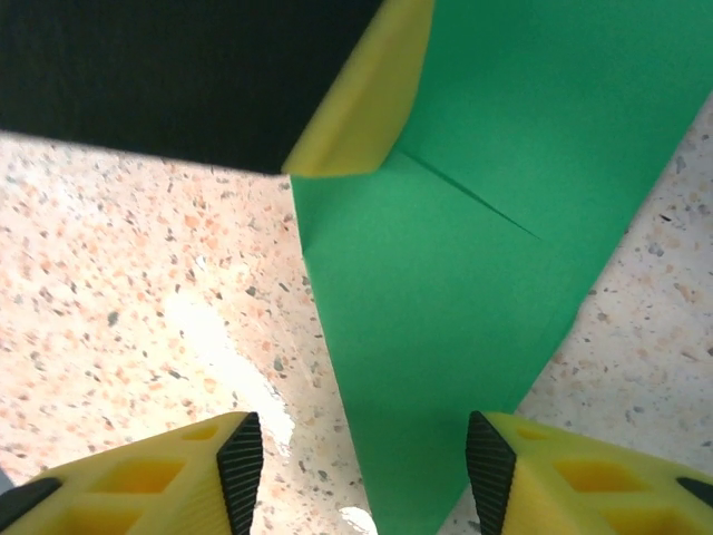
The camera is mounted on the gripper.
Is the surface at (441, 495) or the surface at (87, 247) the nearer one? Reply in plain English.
That's the surface at (441, 495).
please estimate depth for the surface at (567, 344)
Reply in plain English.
The depth is 11.2 centimeters.
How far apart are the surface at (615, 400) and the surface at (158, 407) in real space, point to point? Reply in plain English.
Close to 12.9 centimeters.
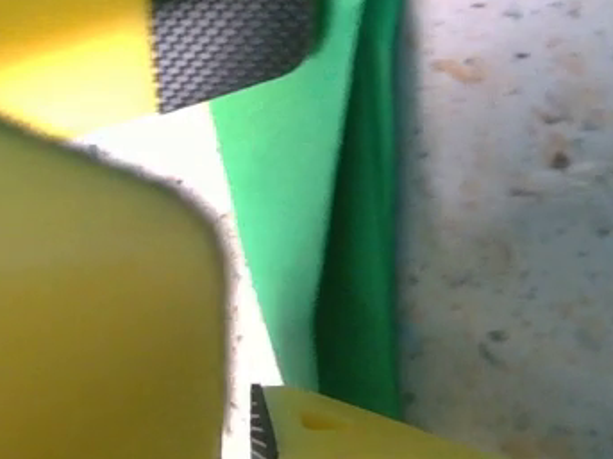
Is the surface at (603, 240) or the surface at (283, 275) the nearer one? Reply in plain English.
That's the surface at (603, 240).
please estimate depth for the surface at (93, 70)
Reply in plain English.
The depth is 8.2 centimeters.
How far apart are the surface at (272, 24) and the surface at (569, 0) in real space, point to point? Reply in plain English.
Close to 3.2 centimeters.
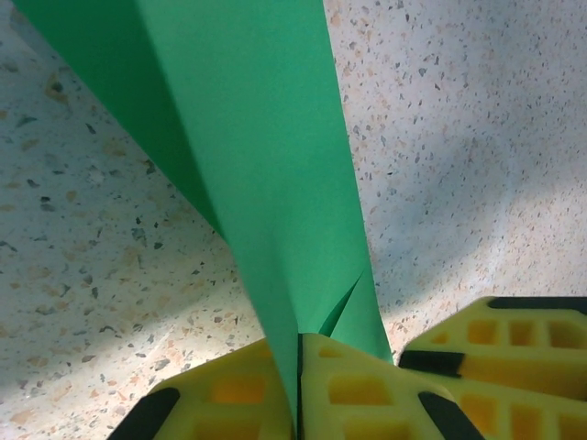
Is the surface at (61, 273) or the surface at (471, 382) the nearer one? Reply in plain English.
That's the surface at (61, 273).
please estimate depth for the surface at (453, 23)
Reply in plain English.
The depth is 14.4 centimeters.
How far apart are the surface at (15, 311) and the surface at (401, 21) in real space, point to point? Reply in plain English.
Close to 14.6 centimeters.
